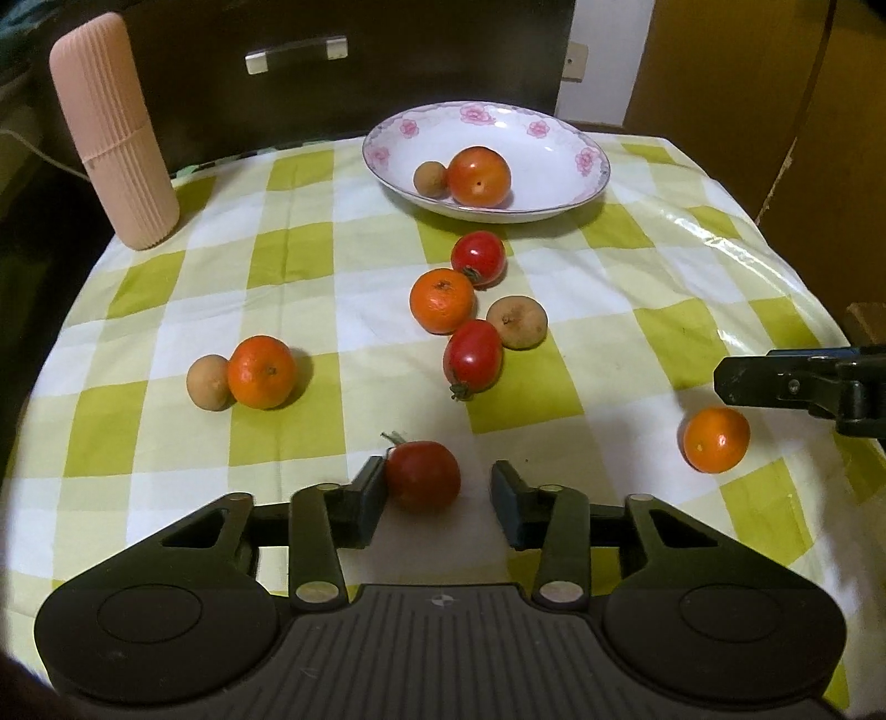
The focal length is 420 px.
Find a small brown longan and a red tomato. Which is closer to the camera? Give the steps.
Small brown longan: at (431, 179), depth ~ 25.6 cm
Red tomato: at (423, 473), depth ~ 14.9 cm
Depths: 14.9 < 25.6
Closer to the camera: red tomato
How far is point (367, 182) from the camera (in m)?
0.297
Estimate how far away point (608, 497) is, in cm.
17.0
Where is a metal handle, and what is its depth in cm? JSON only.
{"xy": [295, 53], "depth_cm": 26.6}
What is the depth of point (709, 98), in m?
0.553
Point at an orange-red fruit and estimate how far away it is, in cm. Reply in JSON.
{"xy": [477, 176], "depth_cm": 24.4}
